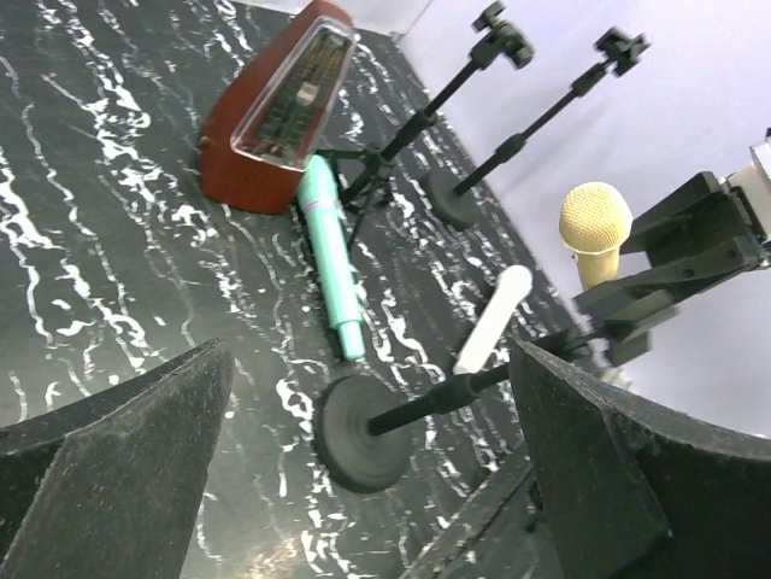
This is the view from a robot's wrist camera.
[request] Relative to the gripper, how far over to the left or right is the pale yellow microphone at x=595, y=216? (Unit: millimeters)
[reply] 151 millimeters right
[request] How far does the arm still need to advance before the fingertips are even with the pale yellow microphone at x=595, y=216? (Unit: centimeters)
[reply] 16.4 centimeters
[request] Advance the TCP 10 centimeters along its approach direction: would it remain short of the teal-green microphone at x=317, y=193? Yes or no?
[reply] yes
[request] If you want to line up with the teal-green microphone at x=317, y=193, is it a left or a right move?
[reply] left
